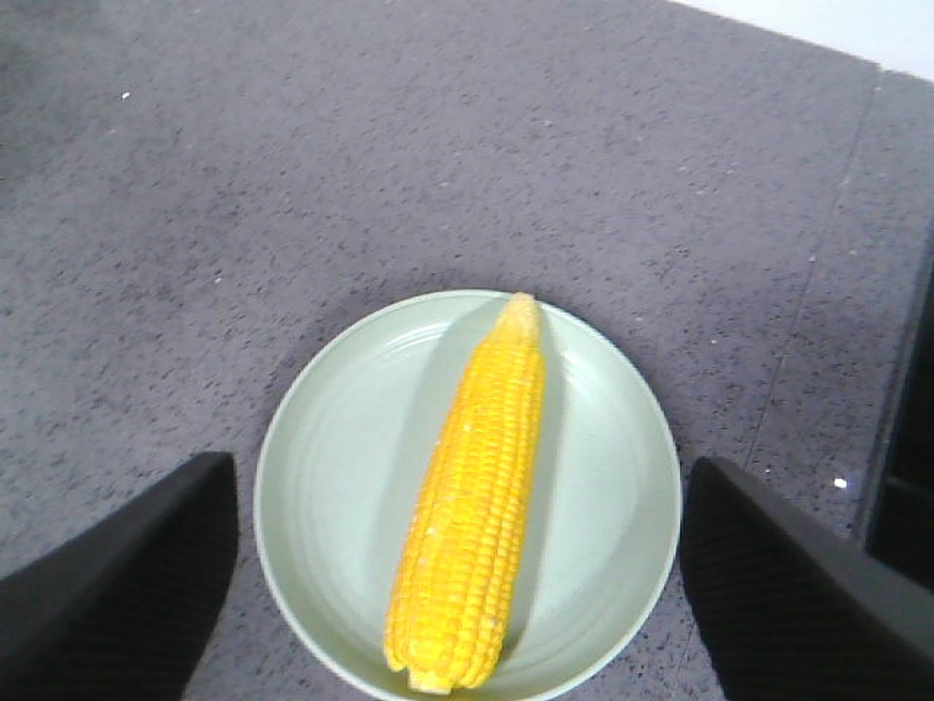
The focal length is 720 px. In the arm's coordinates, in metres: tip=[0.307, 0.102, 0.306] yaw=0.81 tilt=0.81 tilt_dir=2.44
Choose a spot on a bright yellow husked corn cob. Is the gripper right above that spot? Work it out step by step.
Bright yellow husked corn cob: at (453, 592)
Where the gripper would land: (485, 602)
Offset right in the picture ≈ -0.013 m
Offset up in the picture ≈ 0.004 m
Picture right, in the arm's axes = (cos(yaw), sin(yaw)) = (cos(0.81), sin(0.81)) = (0.689, 0.724)
Picture up, in the arm's axes = (-sin(yaw), cos(yaw)) = (-0.724, 0.689)
Move = offset right × picture right + offset up × picture up = -0.013 × (0.689, 0.724) + 0.004 × (-0.724, 0.689) = (-0.012, -0.007) m
Target = tip + move = (0.307, 0.102) + (-0.012, -0.007) = (0.295, 0.095) m
Distance to move = √((-0.012)² + (-0.007)²) = 0.014 m
Lined up (within 0.02 m)? 0.014 < 0.02, so yes
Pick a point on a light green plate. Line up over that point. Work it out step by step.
Light green plate: at (355, 427)
Where the gripper would land: (485, 602)
Offset right in the picture ≈ -0.066 m
Offset up in the picture ≈ 0.086 m
Picture right, in the arm's axes = (cos(yaw), sin(yaw)) = (cos(0.81), sin(0.81)) = (0.689, 0.724)
Picture up, in the arm's axes = (-sin(yaw), cos(yaw)) = (-0.724, 0.689)
Move = offset right × picture right + offset up × picture up = -0.066 × (0.689, 0.724) + 0.086 × (-0.724, 0.689) = (-0.108, 0.011) m
Target = tip + move = (0.307, 0.102) + (-0.108, 0.011) = (0.199, 0.113) m
Distance to move = √((-0.108)² + 0.011²) = 0.109 m
Lined up to begin with (within 0.02 m)? 0.109 ≥ 0.02, so no
